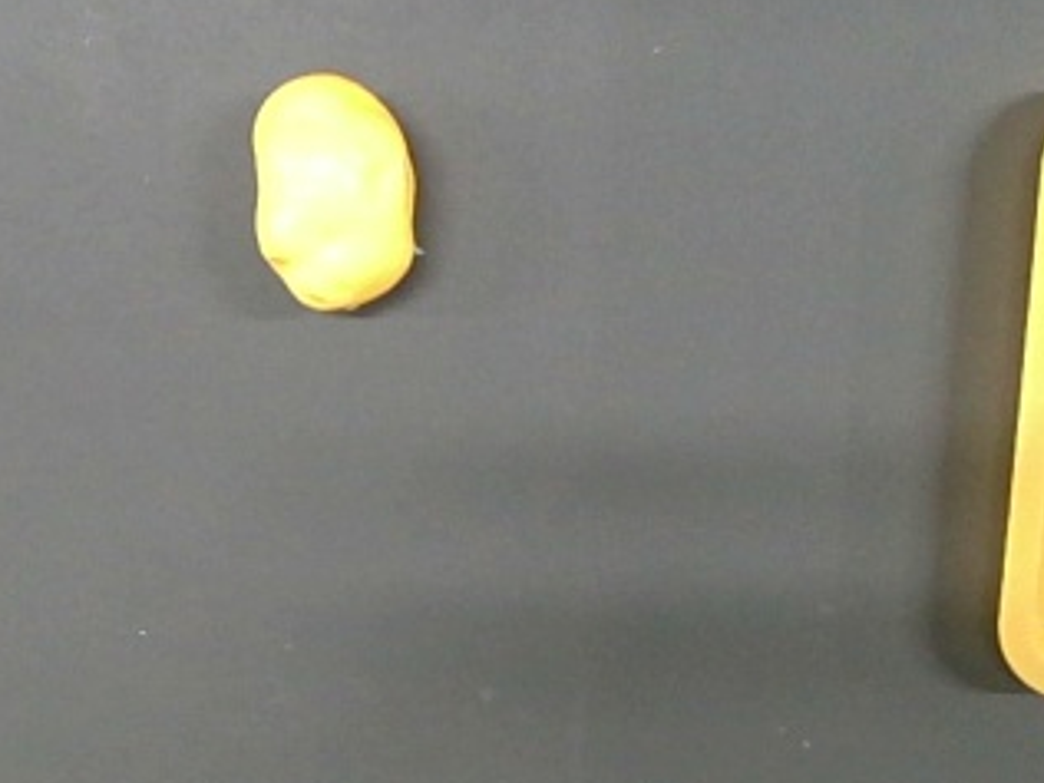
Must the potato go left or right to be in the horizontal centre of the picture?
right

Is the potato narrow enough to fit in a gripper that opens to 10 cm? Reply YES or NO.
YES

